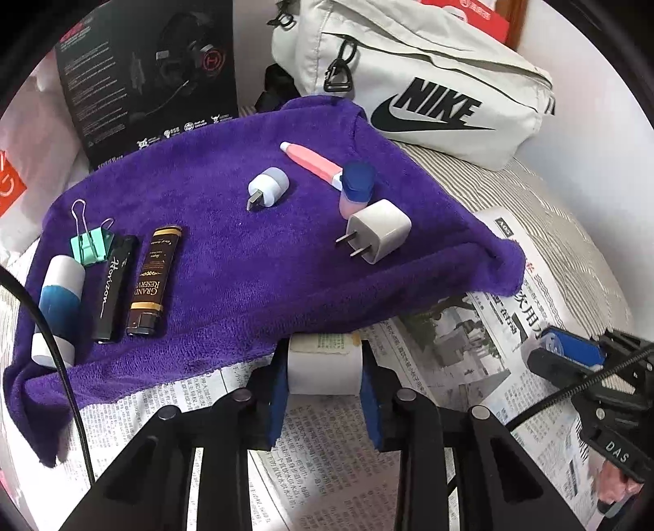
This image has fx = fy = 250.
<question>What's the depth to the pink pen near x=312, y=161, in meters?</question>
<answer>0.191m</answer>
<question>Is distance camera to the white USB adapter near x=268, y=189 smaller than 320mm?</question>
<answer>yes</answer>
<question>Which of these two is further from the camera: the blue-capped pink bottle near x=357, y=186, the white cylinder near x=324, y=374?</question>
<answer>the blue-capped pink bottle</answer>
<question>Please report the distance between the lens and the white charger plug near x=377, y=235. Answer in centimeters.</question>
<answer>13.3cm</answer>
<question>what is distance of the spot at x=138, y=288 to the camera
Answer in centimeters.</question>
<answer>12.2cm</answer>
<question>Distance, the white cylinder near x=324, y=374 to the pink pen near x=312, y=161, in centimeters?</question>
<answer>16.7cm</answer>
